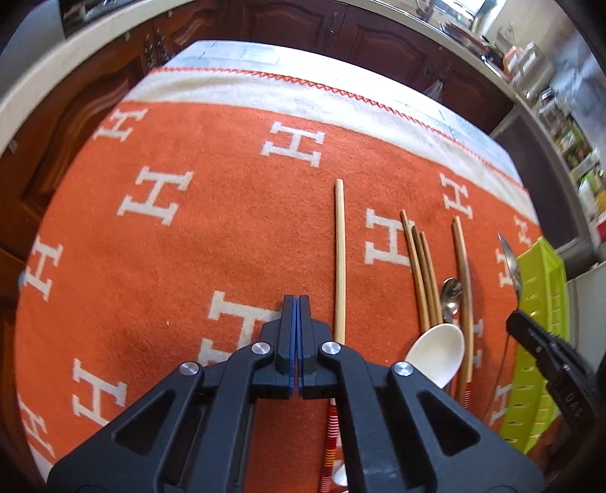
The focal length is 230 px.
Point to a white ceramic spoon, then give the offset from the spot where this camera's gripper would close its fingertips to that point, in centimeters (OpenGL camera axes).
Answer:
(439, 355), offset (9.4, -4.2, 1.3)

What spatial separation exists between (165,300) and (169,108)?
7.02 inches

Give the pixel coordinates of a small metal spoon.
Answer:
(451, 294)

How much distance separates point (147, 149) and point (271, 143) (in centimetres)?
10.5

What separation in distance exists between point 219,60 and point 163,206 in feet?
0.770

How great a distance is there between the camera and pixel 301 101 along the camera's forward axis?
0.207 metres

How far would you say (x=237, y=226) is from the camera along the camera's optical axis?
143 mm

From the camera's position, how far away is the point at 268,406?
0.343ft

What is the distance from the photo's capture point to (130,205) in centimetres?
13.2

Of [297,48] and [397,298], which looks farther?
[297,48]

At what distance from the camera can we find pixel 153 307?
113 mm

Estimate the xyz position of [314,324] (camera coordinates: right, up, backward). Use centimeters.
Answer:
(0.8, -3.8, -9.9)

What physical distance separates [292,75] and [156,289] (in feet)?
0.877

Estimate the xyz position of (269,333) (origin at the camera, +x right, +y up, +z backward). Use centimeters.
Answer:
(-1.2, -4.1, -9.4)

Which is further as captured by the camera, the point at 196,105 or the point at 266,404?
the point at 196,105

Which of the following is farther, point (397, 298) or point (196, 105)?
point (196, 105)

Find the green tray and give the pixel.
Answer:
[534, 288]

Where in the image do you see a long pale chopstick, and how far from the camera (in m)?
(340,254), 0.146 m

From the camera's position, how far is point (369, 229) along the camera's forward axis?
16.1 centimetres

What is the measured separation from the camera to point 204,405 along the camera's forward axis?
0.059 m

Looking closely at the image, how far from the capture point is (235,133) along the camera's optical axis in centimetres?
17.3
